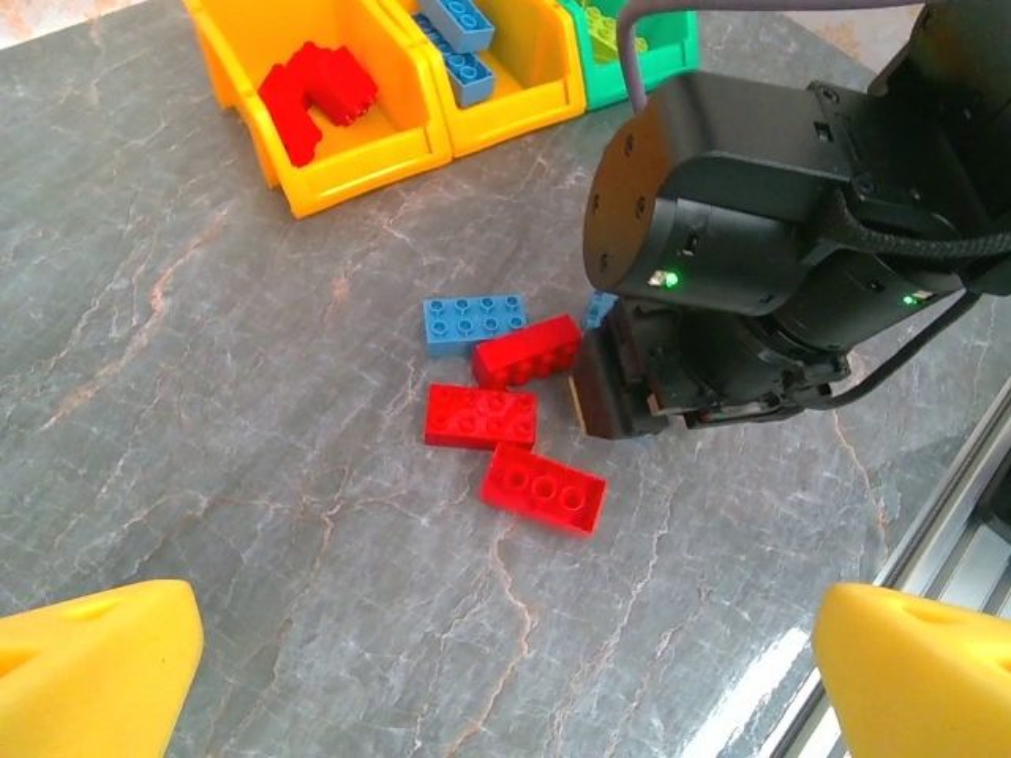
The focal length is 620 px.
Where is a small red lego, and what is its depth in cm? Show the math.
Position in the image: (468, 417)
Endpoints: (428, 413), (536, 424)
Apparent span = √((536 - 428)² + (424 - 413)²) = 109 px
Real span ≈ 6.3 cm
Depth = focal length · real span / apparent span = 620 · 6.3 / 109 = 35.8 cm
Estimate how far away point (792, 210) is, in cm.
18.3
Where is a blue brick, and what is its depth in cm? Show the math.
Position in the image: (458, 322)
Endpoints: (426, 329), (527, 322)
Apparent span = √((527 - 426)² + (329 - 322)²) = 101 px
Real span ≈ 6.3 cm
Depth = focal length · real span / apparent span = 620 · 6.3 / 101 = 38.7 cm
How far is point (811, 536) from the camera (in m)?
0.37
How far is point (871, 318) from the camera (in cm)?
21.3
